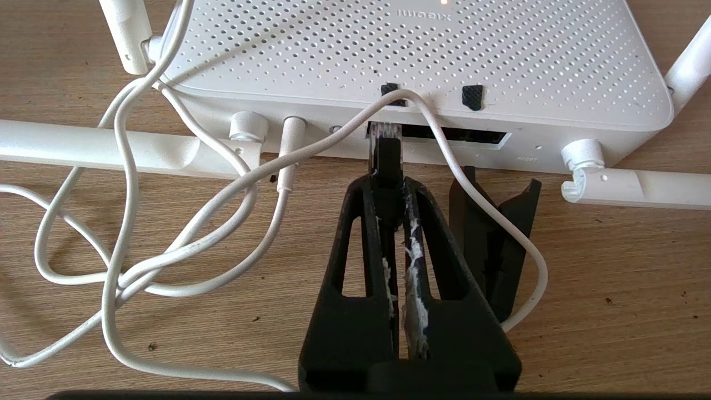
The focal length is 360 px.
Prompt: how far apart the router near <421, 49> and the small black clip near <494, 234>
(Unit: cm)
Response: About 8.6 cm.

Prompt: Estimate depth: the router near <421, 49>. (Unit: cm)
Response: About 15.9 cm.

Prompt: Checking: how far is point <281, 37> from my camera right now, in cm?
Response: About 15.7 cm.

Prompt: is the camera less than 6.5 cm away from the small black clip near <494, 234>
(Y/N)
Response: N.

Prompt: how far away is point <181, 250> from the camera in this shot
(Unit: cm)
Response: About 11.2 cm.

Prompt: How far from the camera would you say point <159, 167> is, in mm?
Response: About 146 mm.

